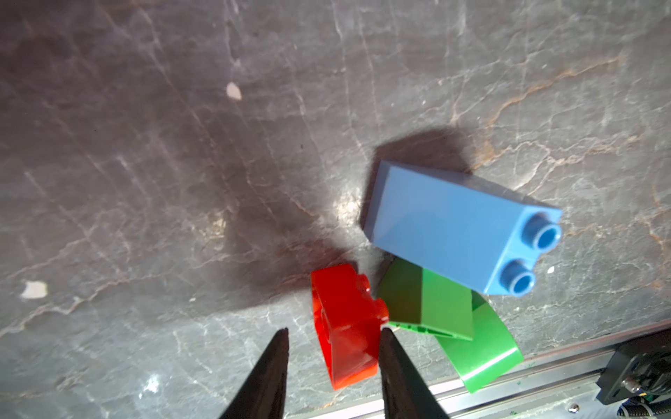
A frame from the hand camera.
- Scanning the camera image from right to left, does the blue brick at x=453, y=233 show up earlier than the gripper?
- yes
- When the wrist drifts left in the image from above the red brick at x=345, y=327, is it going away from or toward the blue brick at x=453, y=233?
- away from
